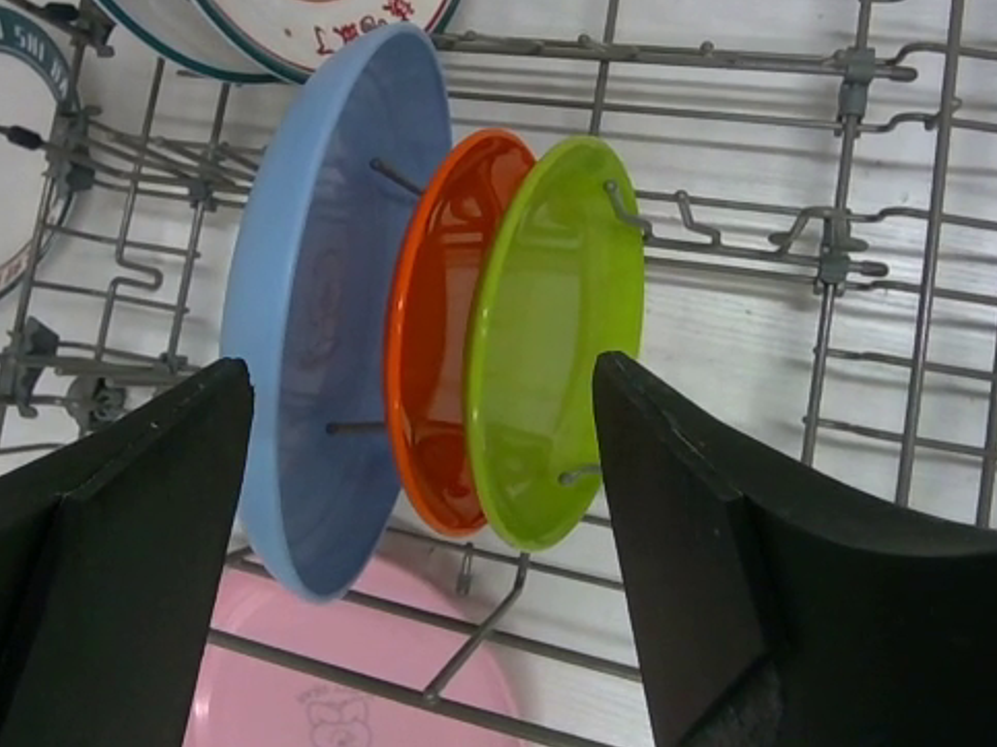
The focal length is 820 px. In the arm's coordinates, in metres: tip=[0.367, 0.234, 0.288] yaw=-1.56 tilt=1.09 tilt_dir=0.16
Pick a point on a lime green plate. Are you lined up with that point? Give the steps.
Lime green plate: pixel (558, 300)
Going straight down, the gripper lands at: (562, 397)
Error right in the image: about 0.000 m
Error up in the image: about 0.037 m
Image right, in the arm's axes = (cos(yaw), sin(yaw)) = (cos(-1.56), sin(-1.56)) = (0.011, -1.000)
Image up, in the arm's axes = (-sin(yaw), cos(yaw)) = (1.000, 0.011)
Move = error right * image right + error up * image up = 0.000 * (0.011, -1.000) + 0.037 * (1.000, 0.011) = (0.037, 0.000) m
Target = tip + move = (0.367, 0.234) + (0.037, 0.000) = (0.404, 0.234) m
Distance to move = sqrt(0.037^2 + 0.000^2) = 0.037 m
Lined up (within 0.02 m)? 0.037 >= 0.02, so no
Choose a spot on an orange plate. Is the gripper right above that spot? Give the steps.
Orange plate: pixel (467, 199)
Going straight down, the gripper lands at: (562, 397)
Error right in the image: about -0.020 m
Error up in the image: about 0.065 m
Image right, in the arm's axes = (cos(yaw), sin(yaw)) = (cos(-1.56), sin(-1.56)) = (0.011, -1.000)
Image up, in the arm's axes = (-sin(yaw), cos(yaw)) = (1.000, 0.011)
Move = error right * image right + error up * image up = -0.020 * (0.011, -1.000) + 0.065 * (1.000, 0.011) = (0.065, 0.021) m
Target = tip + move = (0.367, 0.234) + (0.065, 0.021) = (0.432, 0.255) m
Distance to move = sqrt(0.065^2 + 0.021^2) = 0.068 m
Lined up (within 0.02 m)? 0.068 >= 0.02, so no
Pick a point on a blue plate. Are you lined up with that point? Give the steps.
Blue plate: pixel (343, 207)
Going straight down, the gripper lands at: (562, 397)
Error right in the image: about -0.065 m
Error up in the image: about 0.067 m
Image right, in the arm's axes = (cos(yaw), sin(yaw)) = (cos(-1.56), sin(-1.56)) = (0.011, -1.000)
Image up, in the arm's axes = (-sin(yaw), cos(yaw)) = (1.000, 0.011)
Move = error right * image right + error up * image up = -0.065 * (0.011, -1.000) + 0.067 * (1.000, 0.011) = (0.066, 0.066) m
Target = tip + move = (0.367, 0.234) + (0.066, 0.066) = (0.433, 0.300) m
Distance to move = sqrt(0.066^2 + 0.066^2) = 0.093 m
Lined up (within 0.02 m)? 0.093 >= 0.02, so no
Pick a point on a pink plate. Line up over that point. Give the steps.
Pink plate: pixel (254, 708)
Going straight down, the gripper lands at: (562, 397)
Error right in the image: about -0.177 m
Error up in the image: about -0.150 m
Image right, in the arm's axes = (cos(yaw), sin(yaw)) = (cos(-1.56), sin(-1.56)) = (0.011, -1.000)
Image up, in the arm's axes = (-sin(yaw), cos(yaw)) = (1.000, 0.011)
Move = error right * image right + error up * image up = -0.177 * (0.011, -1.000) + (-0.150) * (1.000, 0.011) = (-0.152, 0.175) m
Target = tip + move = (0.367, 0.234) + (-0.152, 0.175) = (0.215, 0.409) m
Distance to move = sqrt((-0.152)^2 + 0.175^2) = 0.232 m
Lined up to begin with (within 0.02 m)? 0.232 >= 0.02, so no
